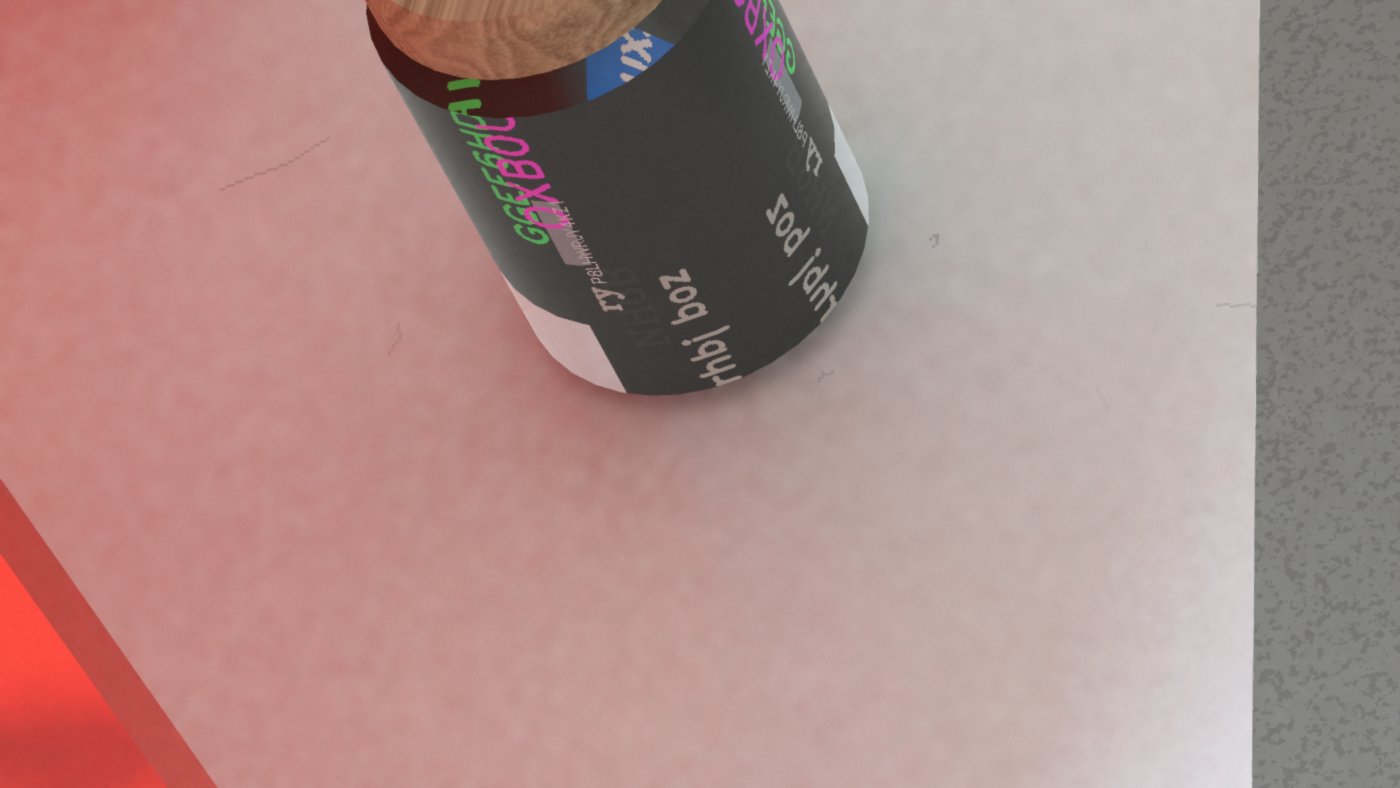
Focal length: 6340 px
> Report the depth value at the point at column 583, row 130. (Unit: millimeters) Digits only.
1029
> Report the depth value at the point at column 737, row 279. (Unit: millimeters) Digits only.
1067
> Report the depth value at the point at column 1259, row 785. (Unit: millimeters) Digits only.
1735
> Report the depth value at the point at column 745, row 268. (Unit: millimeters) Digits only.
1067
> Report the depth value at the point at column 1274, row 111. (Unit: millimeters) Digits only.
1867
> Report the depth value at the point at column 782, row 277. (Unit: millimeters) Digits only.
1074
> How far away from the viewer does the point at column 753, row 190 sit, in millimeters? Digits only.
1057
